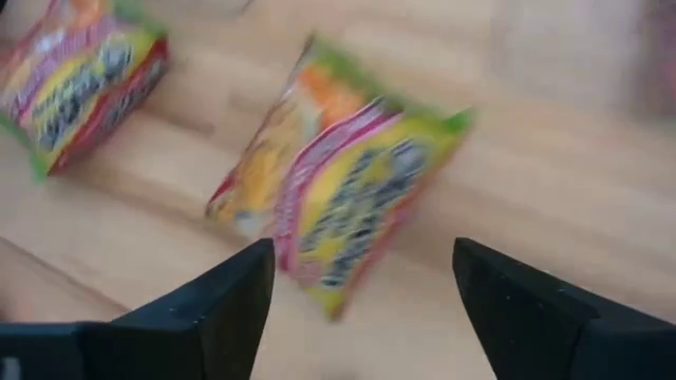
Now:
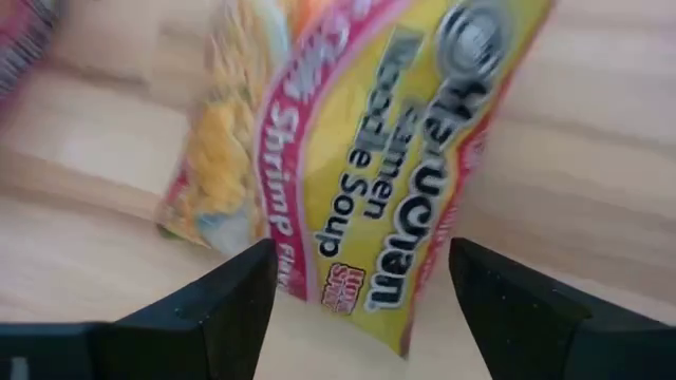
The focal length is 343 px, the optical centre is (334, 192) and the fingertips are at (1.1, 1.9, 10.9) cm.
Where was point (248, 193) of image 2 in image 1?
[270, 206]
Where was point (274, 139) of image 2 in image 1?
[291, 182]
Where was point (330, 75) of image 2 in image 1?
[330, 157]
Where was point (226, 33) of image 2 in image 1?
[277, 117]
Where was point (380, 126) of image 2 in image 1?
[350, 189]
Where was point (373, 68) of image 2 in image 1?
[352, 160]
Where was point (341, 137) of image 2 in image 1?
[329, 190]
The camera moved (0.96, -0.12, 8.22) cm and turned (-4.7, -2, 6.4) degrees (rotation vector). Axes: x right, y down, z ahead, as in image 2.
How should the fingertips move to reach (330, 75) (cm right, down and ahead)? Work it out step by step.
Match in image 1: (330, 157)
Lens distortion: small
With the camera's turn undone = (330, 157) rotated by (4.7, 2, -6.4) degrees = (336, 128)
Disparity in y = 128 − 75 = 53 px
Pixels from centre = 128 − 192 = -64 px
Depth = (focal length × move down − pixels from centre × move ahead) ÷ disparity = (343 × (-0.12) − (-64) × 8.22) ÷ 53 = (-41.16 − (-526.08)) ÷ 53 = 484.92 ÷ 53 = 9.1 cm
Right of the camera = (x − centre x) × depth ÷ focal length = (330 − 334) × 9.1 ÷ 343 = -0.1 cm
Down from the camera = (y − centre y) × depth ÷ focal length = (75 − 192) × 9.1 ÷ 343 = -3.1 cm
Offset = (right, down, depth) − fingertips = (-0.1, -3.1, 9.1) − (1.1, 1.9, 10.9) = (-1.2, -5.0, -1.8) cm
Would the fingertips close on that exact spot? no
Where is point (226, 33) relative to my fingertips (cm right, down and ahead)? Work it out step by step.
Match in image 1: (277, 117)
Lens distortion: small
With the camera's turn undone = (277, 117) rotated by (4.7, 2, -6.4) degrees = (278, 94)
Disparity in y = 94 − 33 = 61 px
Pixels from centre = 94 − 192 = -98 px
Depth = (focal length × move down − pixels from centre × move ahead) ÷ disparity = (343 × (-0.12) − (-98) × 8.22) ÷ 61 = (-41.16 − (-805.56)) ÷ 61 = 764.4 ÷ 61 = 12.5 cm
Right of the camera = (x − centre x) × depth ÷ focal length = (226 − 334) × 12.5 ÷ 343 = -3.9 cm
Down from the camera = (y − centre y) × depth ÷ focal length = (33 − 192) × 12.5 ÷ 343 = -5.8 cm
Offset = (right, down, depth) − fingertips = (-3.9, -5.8, 12.5) − (1.1, 1.9, 10.9) = (-5.0, -7.7, 1.6) cm
Would the fingertips close on that exact spot? no
